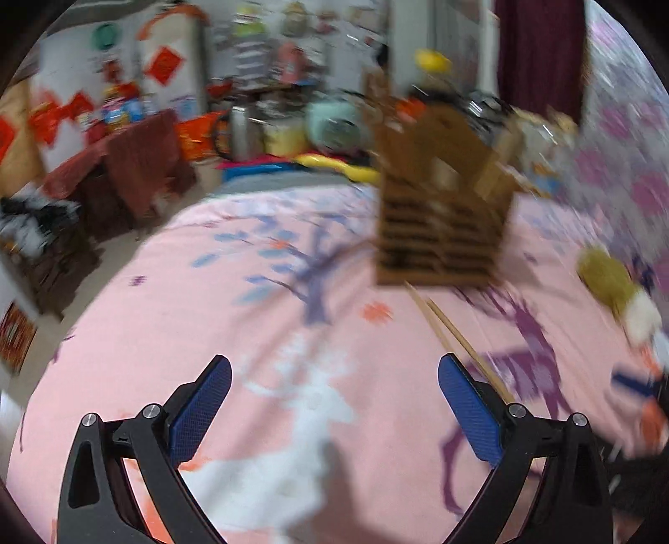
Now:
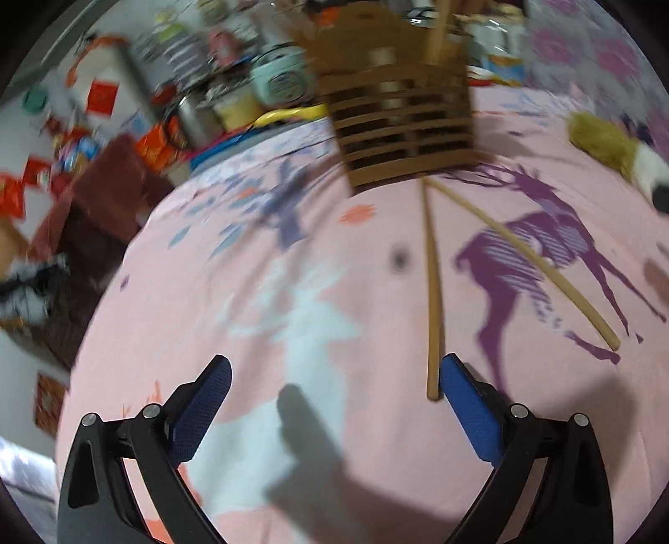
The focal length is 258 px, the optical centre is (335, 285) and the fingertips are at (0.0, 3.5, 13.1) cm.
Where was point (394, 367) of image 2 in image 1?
[376, 451]
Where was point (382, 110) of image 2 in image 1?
[426, 226]
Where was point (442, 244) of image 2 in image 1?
[437, 361]
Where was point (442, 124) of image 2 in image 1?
[471, 250]
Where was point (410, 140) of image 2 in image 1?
[440, 257]
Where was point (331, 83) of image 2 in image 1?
[393, 189]
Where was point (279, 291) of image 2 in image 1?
[298, 366]
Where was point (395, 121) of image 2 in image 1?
[433, 238]
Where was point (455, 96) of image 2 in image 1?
[490, 228]
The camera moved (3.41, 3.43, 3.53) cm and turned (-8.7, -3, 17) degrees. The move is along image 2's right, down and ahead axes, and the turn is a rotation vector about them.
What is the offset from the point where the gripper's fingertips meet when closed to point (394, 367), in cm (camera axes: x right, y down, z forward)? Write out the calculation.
Match in image 1: (376, 451)
Lens distortion: too large to triangulate
Depth by eye ≈ 12.3 cm
Right of the camera ≈ 3.0 cm
Down from the camera ≈ 4.2 cm
From the fingertips = (right, down, depth) - fingertips = (3.0, 4.2, 12.3) - (0.0, 3.5, 13.1) = (3.0, 0.7, -0.8) cm
Between the fingers? maybe
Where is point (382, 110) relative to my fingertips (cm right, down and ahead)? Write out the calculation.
Match in image 1: (426, 226)
Lens distortion: too large to triangulate
Depth by eye ≈ 18.0 cm
Right of the camera ≈ 3.9 cm
Down from the camera ≈ -14.8 cm
From the fingertips = (right, down, depth) - fingertips = (3.9, -14.8, 18.0) - (0.0, 3.5, 13.1) = (3.9, -18.3, 4.9) cm
Between the fingers? no
